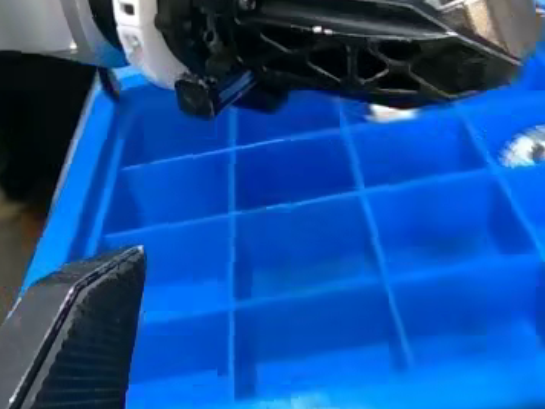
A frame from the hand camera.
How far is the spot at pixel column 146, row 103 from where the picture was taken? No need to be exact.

290 millimeters

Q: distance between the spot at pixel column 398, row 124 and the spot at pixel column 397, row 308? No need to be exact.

102 millimeters

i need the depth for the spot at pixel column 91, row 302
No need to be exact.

79 millimeters

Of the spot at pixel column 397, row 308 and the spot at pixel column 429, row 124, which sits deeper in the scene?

the spot at pixel column 429, row 124

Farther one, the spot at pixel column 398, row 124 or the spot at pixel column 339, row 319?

the spot at pixel column 398, row 124

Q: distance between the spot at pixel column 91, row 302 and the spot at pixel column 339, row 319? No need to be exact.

144 millimeters

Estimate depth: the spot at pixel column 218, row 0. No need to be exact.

157 millimeters

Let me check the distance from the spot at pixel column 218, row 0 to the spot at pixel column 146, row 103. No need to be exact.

141 millimeters

